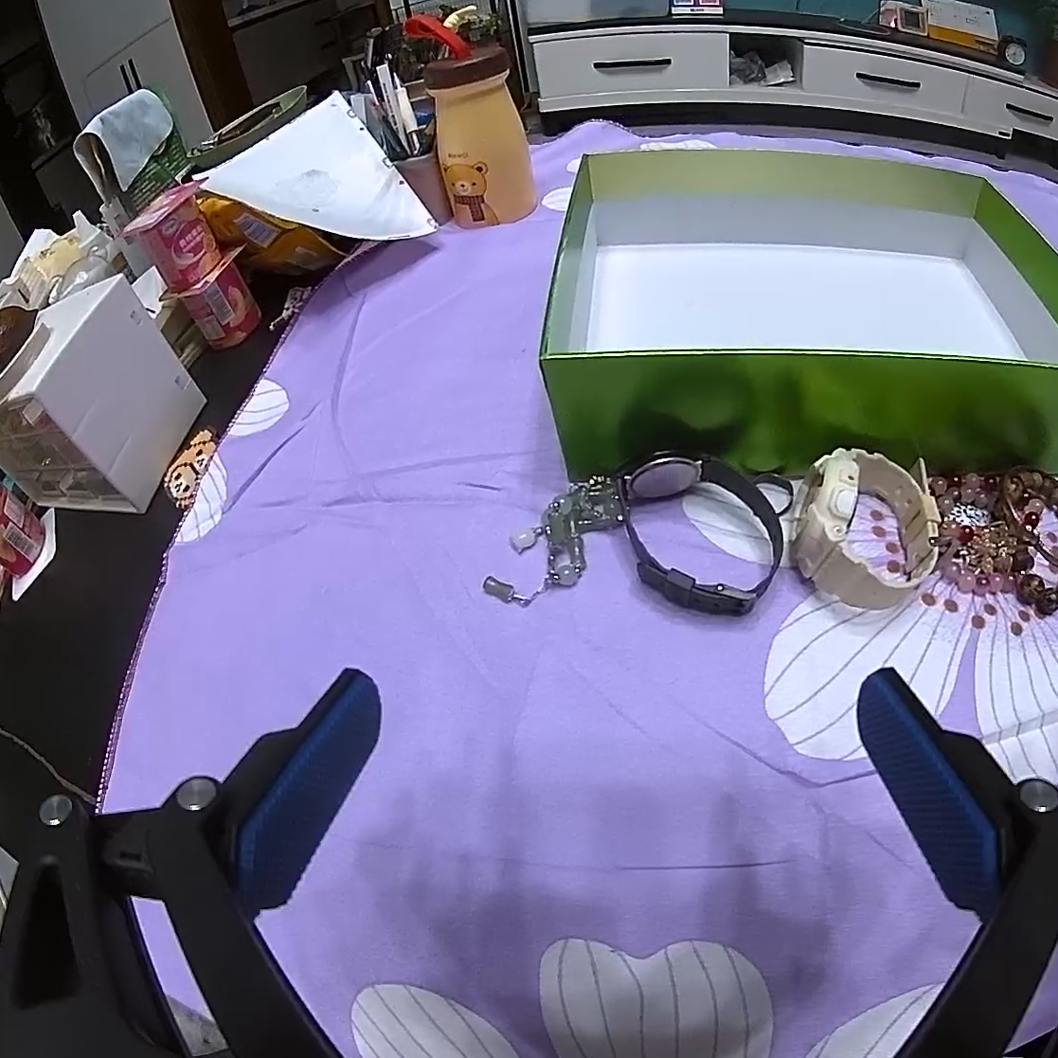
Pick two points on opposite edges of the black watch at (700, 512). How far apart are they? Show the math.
True span ≈ 6.2 cm
Edge pixels: (689, 609), (708, 456)
Span in the image = √((708 - 689)² + (609 - 456)²) = 154 px
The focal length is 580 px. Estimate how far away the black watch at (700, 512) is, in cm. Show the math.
Distance = focal length · true span / span in the image = 580 · 6.2 / 154 = 23.4 cm
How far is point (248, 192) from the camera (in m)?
0.331
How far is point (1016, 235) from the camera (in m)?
0.272
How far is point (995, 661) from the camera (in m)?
0.193
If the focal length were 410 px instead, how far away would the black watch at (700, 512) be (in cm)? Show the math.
Distance = focal length · true span / span in the image = 410 · 6.2 / 154 = 16.5 cm
